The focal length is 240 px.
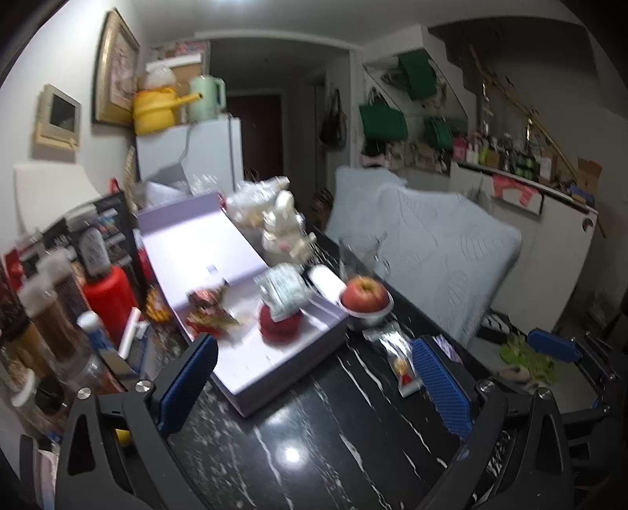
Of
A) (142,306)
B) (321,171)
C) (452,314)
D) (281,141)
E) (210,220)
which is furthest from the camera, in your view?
(281,141)

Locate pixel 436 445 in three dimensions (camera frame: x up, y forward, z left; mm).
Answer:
(-231, 215, -159)

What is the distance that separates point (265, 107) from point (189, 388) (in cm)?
419.1

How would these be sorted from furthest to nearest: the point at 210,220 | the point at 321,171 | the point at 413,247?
the point at 321,171
the point at 413,247
the point at 210,220

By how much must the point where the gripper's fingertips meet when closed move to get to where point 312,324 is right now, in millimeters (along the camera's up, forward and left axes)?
(-74, 304, 0)

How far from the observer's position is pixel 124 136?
75.6 cm

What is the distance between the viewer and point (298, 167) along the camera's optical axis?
11.701ft

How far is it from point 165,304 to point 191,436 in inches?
10.69

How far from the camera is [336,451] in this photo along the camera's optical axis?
228 mm

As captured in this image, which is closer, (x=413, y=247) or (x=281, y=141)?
(x=413, y=247)

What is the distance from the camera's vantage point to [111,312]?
11.10 inches

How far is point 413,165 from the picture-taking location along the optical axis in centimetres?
225.8

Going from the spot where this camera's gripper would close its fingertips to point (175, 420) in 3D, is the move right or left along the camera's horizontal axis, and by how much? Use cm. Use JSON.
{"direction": "left", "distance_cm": 4.9}

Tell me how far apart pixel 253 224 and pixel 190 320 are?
0.330 metres

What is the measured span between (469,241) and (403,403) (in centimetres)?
40.1

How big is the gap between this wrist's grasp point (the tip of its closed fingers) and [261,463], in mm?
226

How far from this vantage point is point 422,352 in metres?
0.099

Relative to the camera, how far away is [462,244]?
0.496m

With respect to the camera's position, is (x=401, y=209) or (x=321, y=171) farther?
(x=321, y=171)

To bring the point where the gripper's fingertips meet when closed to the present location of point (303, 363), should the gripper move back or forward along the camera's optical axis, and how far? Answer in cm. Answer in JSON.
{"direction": "forward", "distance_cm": 20.2}

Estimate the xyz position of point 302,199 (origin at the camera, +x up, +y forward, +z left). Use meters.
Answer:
(1.048, 3.739, 0.167)

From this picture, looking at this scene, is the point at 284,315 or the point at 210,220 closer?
the point at 284,315

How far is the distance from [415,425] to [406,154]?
2.500 m

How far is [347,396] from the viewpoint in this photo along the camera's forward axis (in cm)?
30.3

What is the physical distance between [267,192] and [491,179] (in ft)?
4.844

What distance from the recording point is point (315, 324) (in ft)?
1.424

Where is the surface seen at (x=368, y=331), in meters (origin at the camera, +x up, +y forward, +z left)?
(-0.111, 0.386, -0.093)
